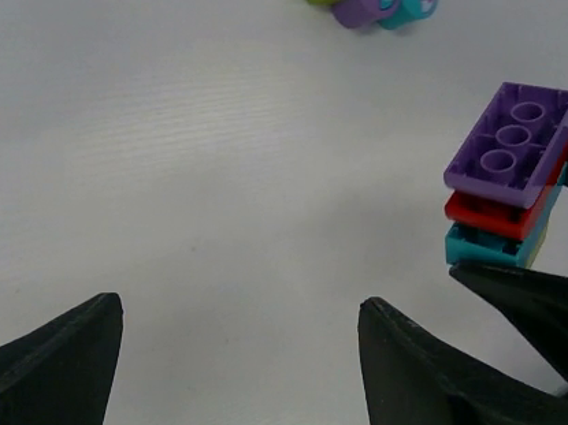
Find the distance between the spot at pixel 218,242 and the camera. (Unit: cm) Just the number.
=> 34.9
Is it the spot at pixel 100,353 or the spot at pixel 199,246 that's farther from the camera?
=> spot at pixel 199,246
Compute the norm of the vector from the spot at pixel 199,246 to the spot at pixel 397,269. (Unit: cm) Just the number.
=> 17.7
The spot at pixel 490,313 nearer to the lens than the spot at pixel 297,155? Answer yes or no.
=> No.
